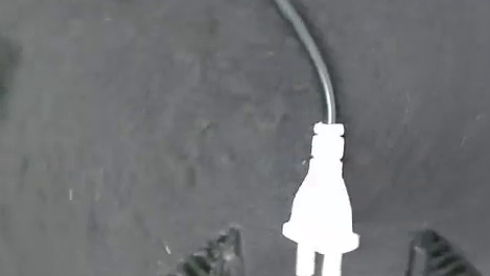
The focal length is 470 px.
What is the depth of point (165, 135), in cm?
14.8
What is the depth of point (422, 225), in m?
0.157
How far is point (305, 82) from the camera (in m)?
0.140
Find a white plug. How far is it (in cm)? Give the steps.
Position in the image: (319, 226)
Edges: (291, 212), (350, 204)
Apparent size = sqrt((350 - 291)^2 + (212 - 204)^2) = 60 px
Real size: about 1.9 cm
Distance = focal length * real size / apparent size = 470 * 1.9 / 60 = 14.9 cm
